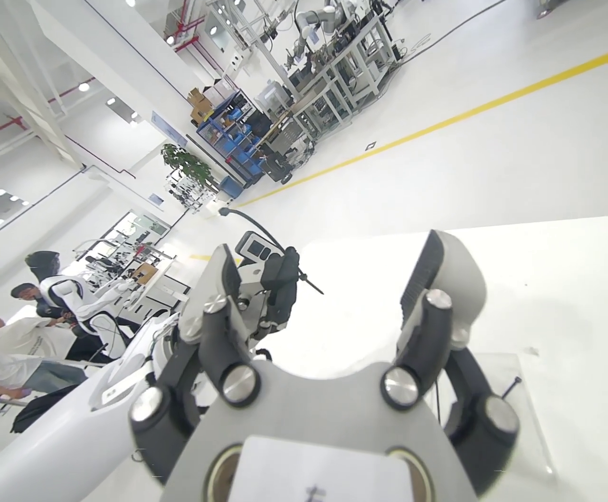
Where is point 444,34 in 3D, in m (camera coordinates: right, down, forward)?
(1.757, -2.868, 3.038)

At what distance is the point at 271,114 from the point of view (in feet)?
13.181

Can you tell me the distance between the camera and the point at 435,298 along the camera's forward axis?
73 mm

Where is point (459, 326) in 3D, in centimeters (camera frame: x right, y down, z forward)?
(4.7, 3.2, 7.3)

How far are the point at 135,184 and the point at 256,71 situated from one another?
4.255 metres

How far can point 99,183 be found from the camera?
5.243m

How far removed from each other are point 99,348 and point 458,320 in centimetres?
308.6

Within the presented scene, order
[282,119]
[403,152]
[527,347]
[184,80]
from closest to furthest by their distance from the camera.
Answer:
1. [527,347]
2. [403,152]
3. [282,119]
4. [184,80]

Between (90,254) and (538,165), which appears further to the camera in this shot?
(90,254)

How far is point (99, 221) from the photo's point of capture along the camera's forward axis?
5.119m

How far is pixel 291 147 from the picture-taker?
4.275 meters

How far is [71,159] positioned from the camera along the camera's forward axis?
4.983 metres

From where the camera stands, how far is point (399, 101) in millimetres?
2741

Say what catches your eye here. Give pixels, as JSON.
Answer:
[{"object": "zip tie", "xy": [310, 283]}]

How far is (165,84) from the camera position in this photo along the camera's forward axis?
14.120 ft

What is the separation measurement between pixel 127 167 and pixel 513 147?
7.611 m

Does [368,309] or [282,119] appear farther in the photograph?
[282,119]

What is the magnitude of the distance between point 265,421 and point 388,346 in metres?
0.322
